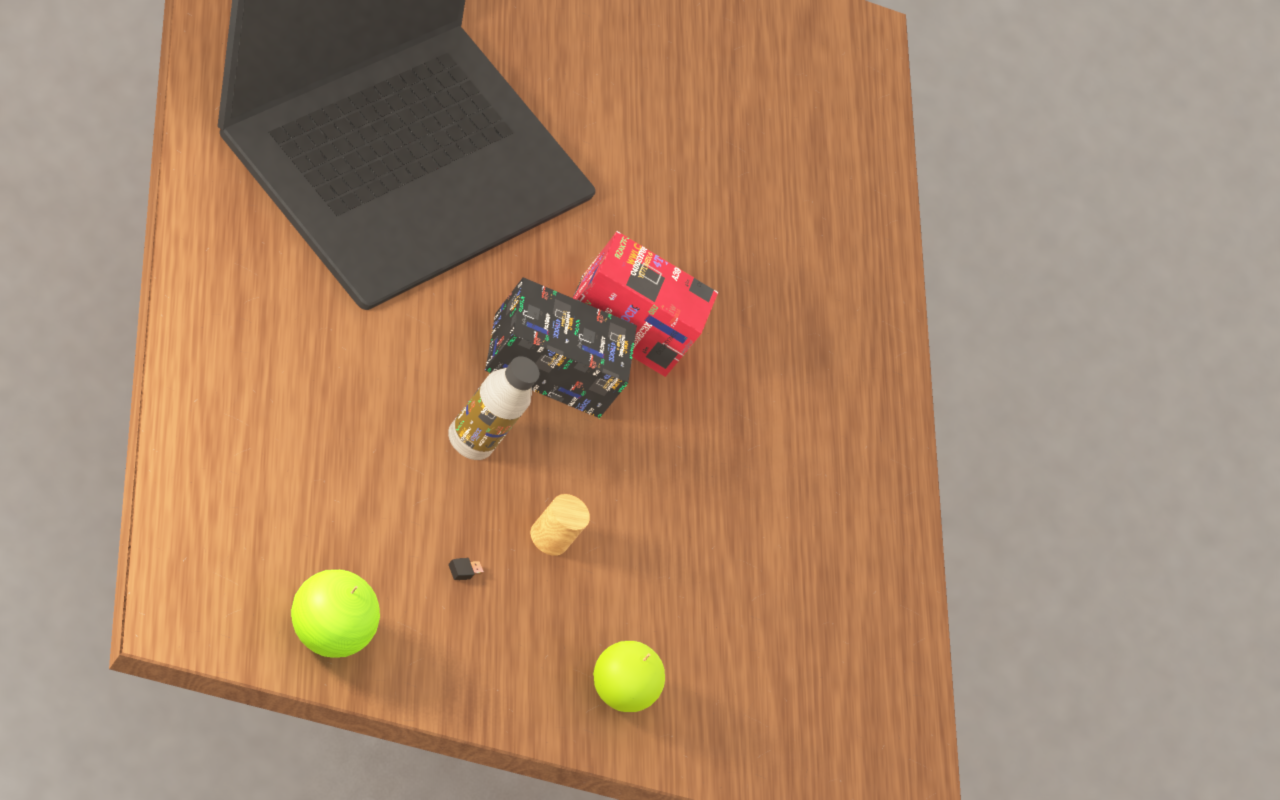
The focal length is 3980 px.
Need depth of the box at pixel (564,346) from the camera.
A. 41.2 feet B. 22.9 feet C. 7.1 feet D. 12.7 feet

D

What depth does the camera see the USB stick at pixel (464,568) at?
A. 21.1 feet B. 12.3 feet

B

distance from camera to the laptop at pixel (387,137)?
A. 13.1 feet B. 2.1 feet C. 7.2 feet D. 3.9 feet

A

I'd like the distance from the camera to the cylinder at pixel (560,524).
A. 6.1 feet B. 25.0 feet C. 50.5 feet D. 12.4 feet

D

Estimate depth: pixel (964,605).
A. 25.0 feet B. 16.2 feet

B

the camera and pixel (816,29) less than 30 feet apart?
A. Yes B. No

A

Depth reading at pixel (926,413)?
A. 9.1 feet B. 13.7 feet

B

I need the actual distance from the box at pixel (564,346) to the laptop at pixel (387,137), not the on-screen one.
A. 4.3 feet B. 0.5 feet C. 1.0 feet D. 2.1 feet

C

